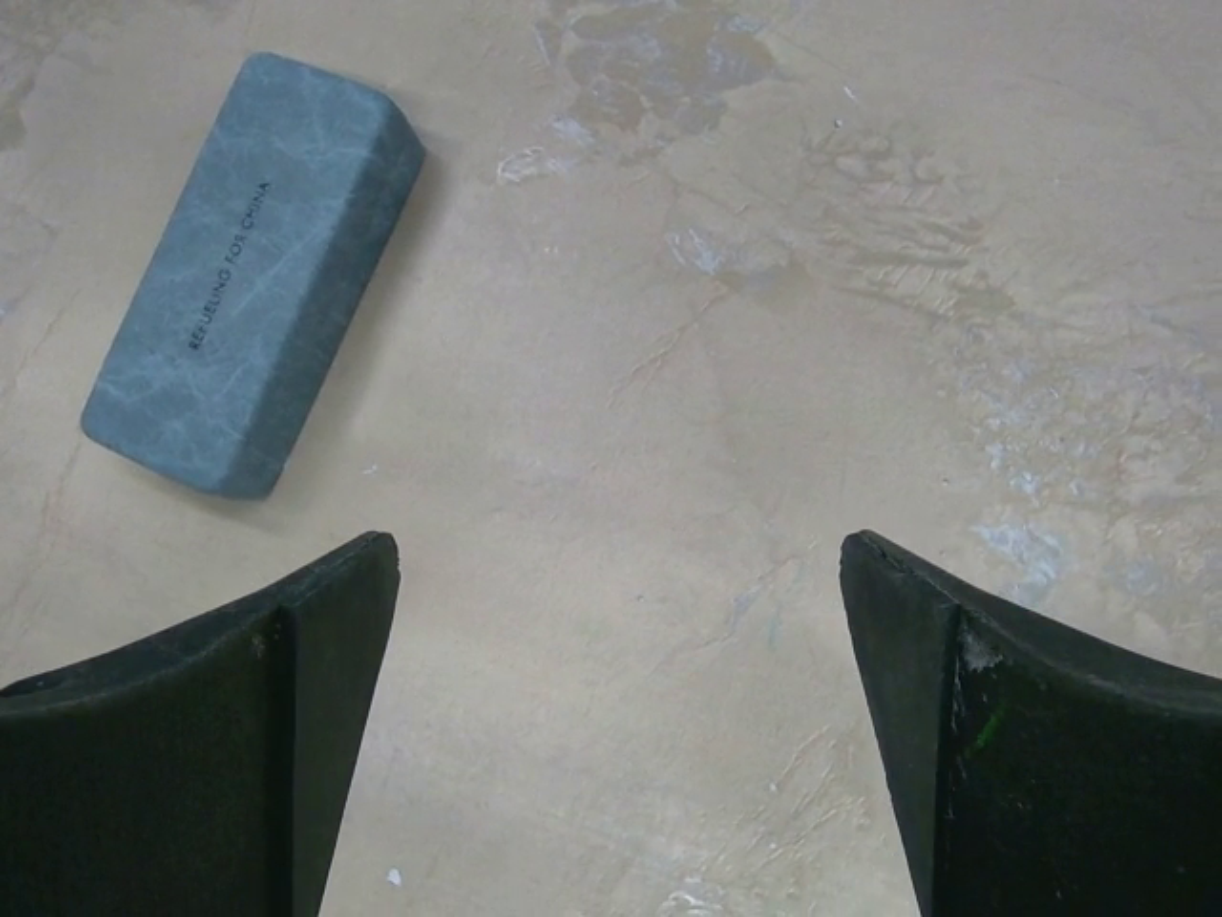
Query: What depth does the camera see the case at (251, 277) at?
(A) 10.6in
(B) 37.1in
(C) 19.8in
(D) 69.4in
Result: A
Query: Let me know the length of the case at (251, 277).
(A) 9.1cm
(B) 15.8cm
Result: B
